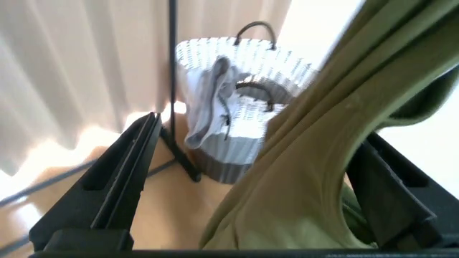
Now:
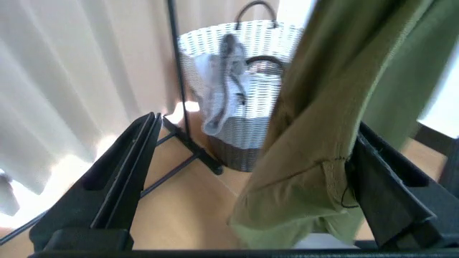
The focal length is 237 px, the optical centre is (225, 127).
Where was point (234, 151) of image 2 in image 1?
[213, 163]
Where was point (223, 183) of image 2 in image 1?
[200, 190]
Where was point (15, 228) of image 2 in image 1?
out of view
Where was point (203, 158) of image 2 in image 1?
[184, 163]
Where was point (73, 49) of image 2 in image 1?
[69, 41]
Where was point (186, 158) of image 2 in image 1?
[167, 160]
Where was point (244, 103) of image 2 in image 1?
[228, 123]
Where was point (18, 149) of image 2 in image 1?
out of view
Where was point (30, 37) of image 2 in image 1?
[26, 24]
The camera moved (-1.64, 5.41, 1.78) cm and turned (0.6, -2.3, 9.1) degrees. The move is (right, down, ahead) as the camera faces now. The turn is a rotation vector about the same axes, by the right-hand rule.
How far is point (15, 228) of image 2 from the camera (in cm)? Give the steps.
Same point in image 1: out of view, so can't triangulate
Depth ≈ 76.6 cm
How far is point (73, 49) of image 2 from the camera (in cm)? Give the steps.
Same point in image 1: (69, 41)
Lens distortion: small
With the camera's turn undone = (69, 41) rotated by (-0.6, 2.3, -9.1) degrees = (72, 70)
Parallax in y = 70 − 49 = 21 px
Pixels from centre = 70 − 127 = -57 px
Depth = (focal length × move down − pixels from centre × move ahead) ÷ parallax = (237 × 5.41 − (-57) × 1.78) ÷ 21 = (1282.17 − (-101.46)) ÷ 21 = 1383.63 ÷ 21 = 65.9 cm
